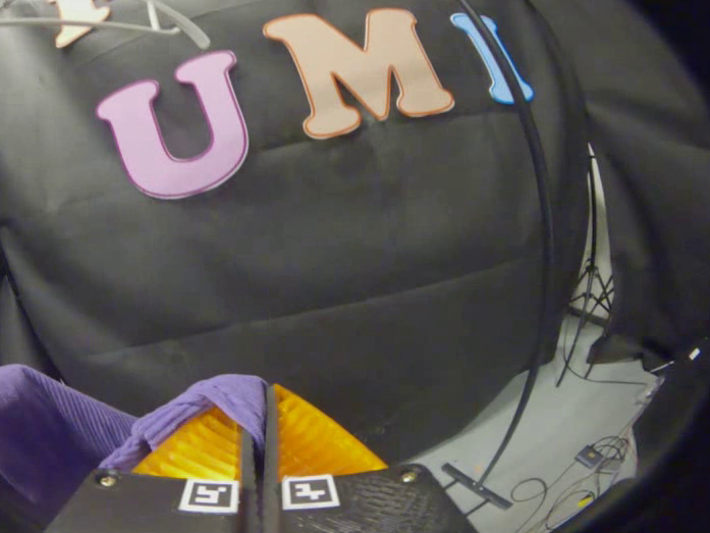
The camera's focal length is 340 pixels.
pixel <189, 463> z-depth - 72 mm.
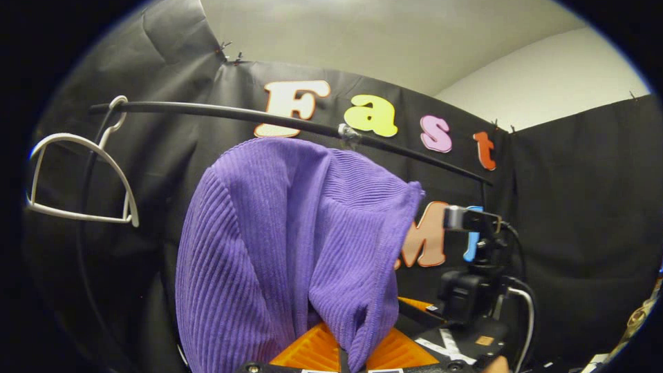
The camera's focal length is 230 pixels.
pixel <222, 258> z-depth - 90 mm.
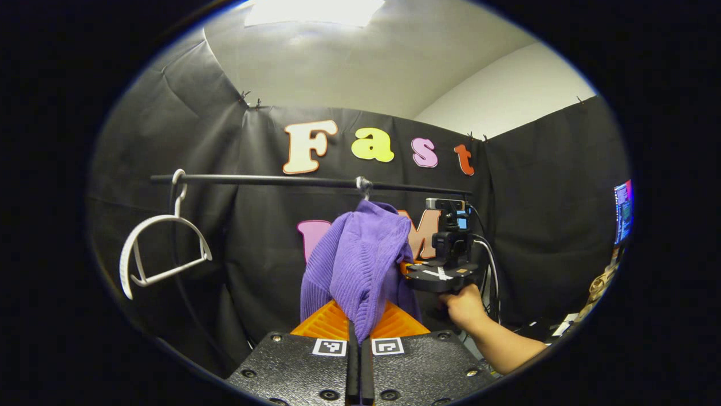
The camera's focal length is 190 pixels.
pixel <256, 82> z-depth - 1316 mm.
